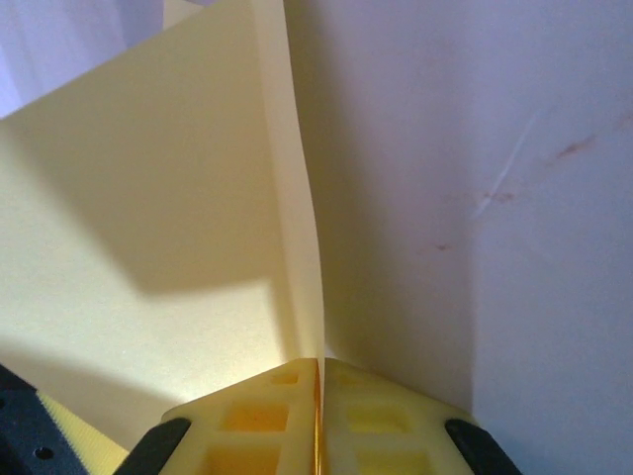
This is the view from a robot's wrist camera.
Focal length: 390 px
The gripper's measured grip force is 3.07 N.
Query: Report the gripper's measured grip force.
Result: The gripper's measured grip force is 3.07 N.
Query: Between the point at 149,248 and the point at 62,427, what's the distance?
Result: About 3.2 inches
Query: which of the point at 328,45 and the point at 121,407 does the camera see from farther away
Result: The point at 121,407
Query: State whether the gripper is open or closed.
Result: Closed
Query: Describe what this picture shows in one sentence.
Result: A pair of yellow gripper fingers is closed near the edge of a pale yellow sheet, with a whitish surface marked by a few reddish-brown smudges on the right.
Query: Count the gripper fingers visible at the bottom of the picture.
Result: Two
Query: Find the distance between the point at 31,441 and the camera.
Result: About 5.3 inches
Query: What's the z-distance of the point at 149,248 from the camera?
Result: About 4.3 inches
